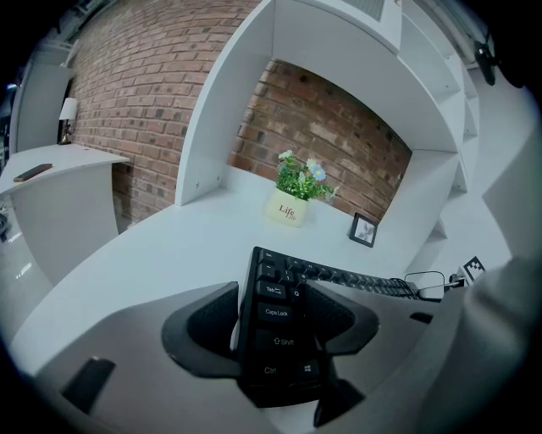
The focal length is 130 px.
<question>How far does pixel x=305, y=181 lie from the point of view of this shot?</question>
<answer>around 28.3 cm</answer>
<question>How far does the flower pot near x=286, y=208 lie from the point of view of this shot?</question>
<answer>around 31.5 cm</answer>
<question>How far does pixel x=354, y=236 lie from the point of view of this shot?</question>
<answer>around 46.9 cm</answer>
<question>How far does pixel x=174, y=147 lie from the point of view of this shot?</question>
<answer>around 42.6 cm</answer>
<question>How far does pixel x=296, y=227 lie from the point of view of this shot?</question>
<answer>around 35.2 cm</answer>
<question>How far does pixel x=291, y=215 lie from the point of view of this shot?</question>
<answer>around 32.2 cm</answer>
